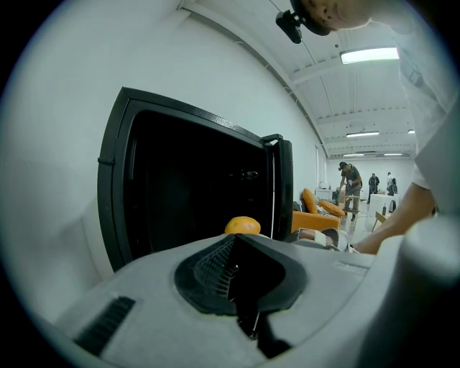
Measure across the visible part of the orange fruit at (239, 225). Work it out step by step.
Actual size ~ 8.4 cm
Edge pixels: (225, 225), (259, 225)
Size in pixels = 259 - 225 = 34 px
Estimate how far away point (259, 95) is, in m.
1.026
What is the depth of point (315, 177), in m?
2.530
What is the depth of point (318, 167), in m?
2.807
